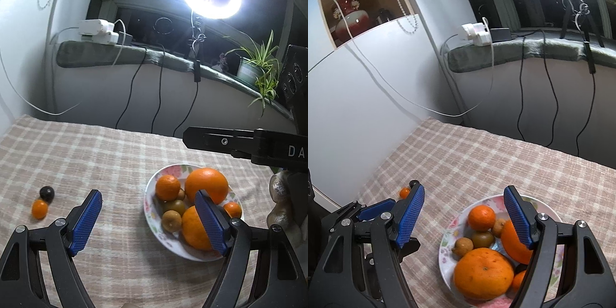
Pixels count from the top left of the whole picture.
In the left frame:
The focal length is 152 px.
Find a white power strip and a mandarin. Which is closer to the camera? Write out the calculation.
White power strip: pixel (98, 31), depth ≈ 29.9 cm
Mandarin: pixel (168, 187), depth ≈ 20.6 cm
Depths: 20.6 < 29.9
Closer: mandarin
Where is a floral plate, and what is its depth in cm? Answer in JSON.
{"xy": [151, 220], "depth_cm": 18.3}
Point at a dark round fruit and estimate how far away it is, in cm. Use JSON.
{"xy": [47, 193], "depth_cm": 18.4}
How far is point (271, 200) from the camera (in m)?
0.298
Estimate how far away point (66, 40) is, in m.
0.333
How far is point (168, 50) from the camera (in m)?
0.456
